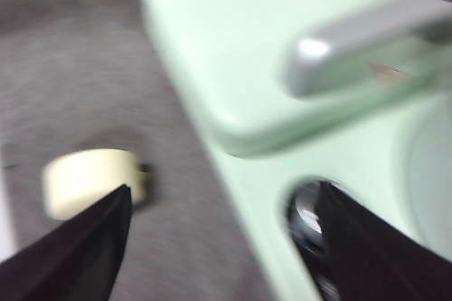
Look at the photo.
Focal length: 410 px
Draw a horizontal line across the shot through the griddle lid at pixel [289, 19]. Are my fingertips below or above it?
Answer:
Below
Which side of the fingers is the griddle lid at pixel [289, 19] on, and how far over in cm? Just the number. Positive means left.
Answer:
-4.6
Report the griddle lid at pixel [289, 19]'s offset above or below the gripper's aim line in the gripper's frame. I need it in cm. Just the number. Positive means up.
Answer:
+2.0
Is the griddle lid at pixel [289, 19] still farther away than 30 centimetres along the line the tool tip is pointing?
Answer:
No
